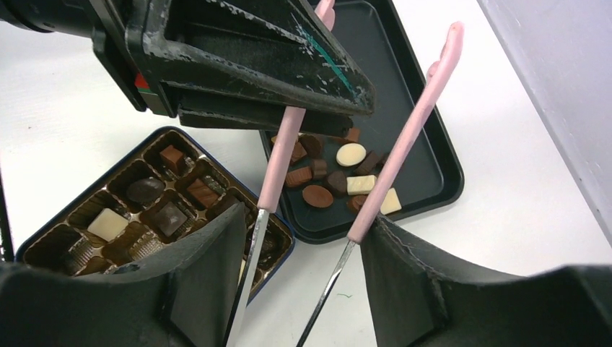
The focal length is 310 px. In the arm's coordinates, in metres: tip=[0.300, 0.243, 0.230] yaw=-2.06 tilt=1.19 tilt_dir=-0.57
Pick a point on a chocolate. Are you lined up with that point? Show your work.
Chocolate: at (317, 196)
Where the gripper would land if it went straight down: (267, 242)
Error right in the image ≈ 0.057 m
Error up in the image ≈ 0.053 m
Image right, in the arm's axes = (cos(yaw), sin(yaw)) = (cos(-2.06), sin(-2.06)) = (-0.470, -0.883)
Image up, in the arm's axes = (-sin(yaw), cos(yaw)) = (0.883, -0.470)
Move = error right * image right + error up * image up = 0.057 * (-0.470, -0.883) + 0.053 * (0.883, -0.470) = (0.020, -0.075) m
New position = tip + move = (0.300, 0.243) + (0.020, -0.075) = (0.320, 0.168) m
Length of the move = sqrt(0.020^2 + (-0.075)^2) = 0.078 m
Lined up (within 0.02 m)? 0.078 >= 0.02, so no
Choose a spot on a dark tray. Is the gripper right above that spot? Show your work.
Dark tray: at (368, 30)
Where the gripper would land if it went straight down: (267, 242)
Error right in the image ≈ 0.141 m
Error up in the image ≈ 0.312 m
Image right, in the arm's axes = (cos(yaw), sin(yaw)) = (cos(-2.06), sin(-2.06)) = (-0.470, -0.883)
Image up, in the arm's axes = (-sin(yaw), cos(yaw)) = (0.883, -0.470)
Move = error right * image right + error up * image up = 0.141 * (-0.470, -0.883) + 0.312 * (0.883, -0.470) = (0.209, -0.271) m
New position = tip + move = (0.300, 0.243) + (0.209, -0.271) = (0.509, -0.028) m
Length of the move = sqrt(0.209^2 + (-0.271)^2) = 0.342 m
Lined up (within 0.02 m)? 0.342 >= 0.02, so no
